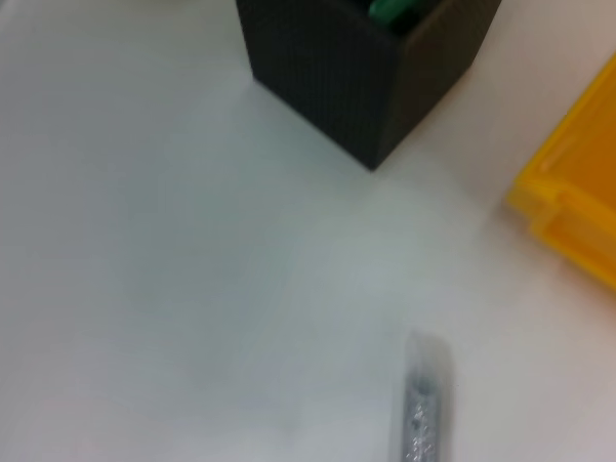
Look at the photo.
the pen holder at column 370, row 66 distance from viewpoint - 18.9 centimeters
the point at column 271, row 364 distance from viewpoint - 25.2 centimeters
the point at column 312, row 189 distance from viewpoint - 26.9 centimeters
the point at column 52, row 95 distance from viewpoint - 28.4 centimeters
